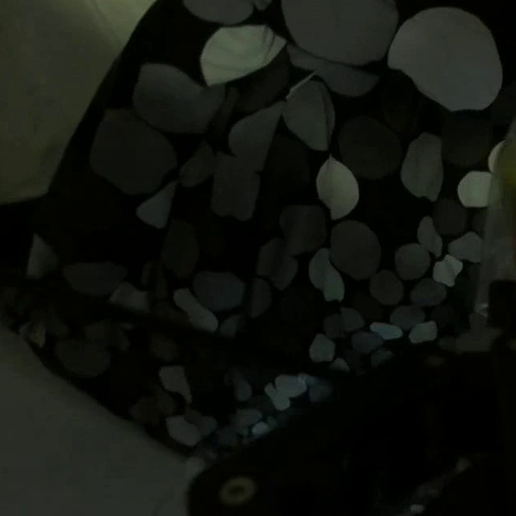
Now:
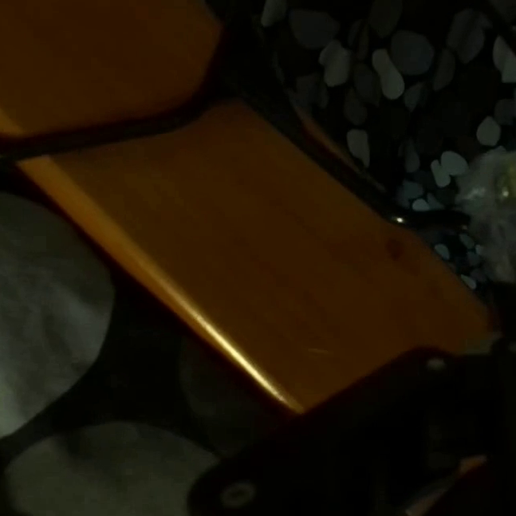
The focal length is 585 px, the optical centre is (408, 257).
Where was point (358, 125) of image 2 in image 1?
[170, 362]
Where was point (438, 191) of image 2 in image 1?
[279, 414]
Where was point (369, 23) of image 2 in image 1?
[164, 263]
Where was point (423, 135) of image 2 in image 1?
[250, 363]
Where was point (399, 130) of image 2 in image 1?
[220, 362]
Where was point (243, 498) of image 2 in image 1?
on the gripper
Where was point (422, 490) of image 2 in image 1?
on the gripper
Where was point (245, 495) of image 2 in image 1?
on the gripper
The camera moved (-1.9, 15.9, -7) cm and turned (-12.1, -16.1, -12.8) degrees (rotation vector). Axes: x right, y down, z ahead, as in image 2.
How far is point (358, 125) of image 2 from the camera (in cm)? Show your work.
In image 1: (170, 362)
Lens distortion: small
With the camera's turn undone = (170, 362) rotated by (12.1, 16.1, 12.8) degrees = (344, 201)
Parallax in y = 201 - 125 = 76 px
Pixels from centre = 201 - 257 = -56 px
Depth = (focal length * move down - pixels from centre * move ahead) / parallax = (585 * 15.9 - (-56) * (-7)) / 76 = (9301.5 - 392) / 76 = 8909.5 / 76 = 117.2 cm
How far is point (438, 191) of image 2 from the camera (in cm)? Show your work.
In image 1: (279, 414)
Lens distortion: small
With the camera's turn undone = (279, 414) rotated by (12.1, 16.1, 12.8) degrees = (430, 272)
Parallax in y = 272 - 191 = 81 px
Pixels from centre = 272 - 257 = 15 px
Depth = (focal length * move down - pixels from centre * move ahead) / parallax = (585 * 15.9 - 15 * (-7)) / 81 = (9301.5 - (-105)) / 81 = 9406.5 / 81 = 116.1 cm
